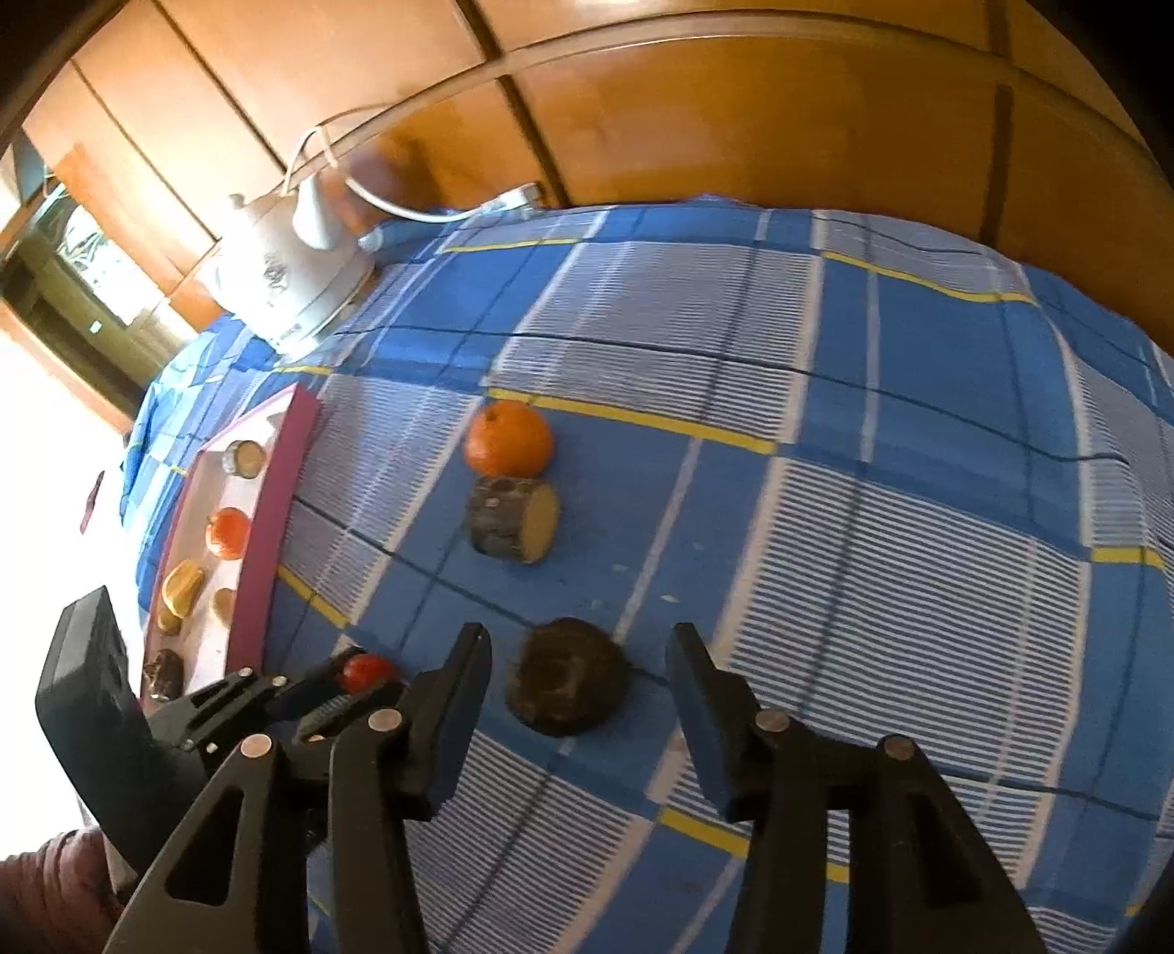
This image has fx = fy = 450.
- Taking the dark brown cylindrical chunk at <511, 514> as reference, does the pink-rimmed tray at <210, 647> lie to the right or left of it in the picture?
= left
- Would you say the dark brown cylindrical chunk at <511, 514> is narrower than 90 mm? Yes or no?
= yes
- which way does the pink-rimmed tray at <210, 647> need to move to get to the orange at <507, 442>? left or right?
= right
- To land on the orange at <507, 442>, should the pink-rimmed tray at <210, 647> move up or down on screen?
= up
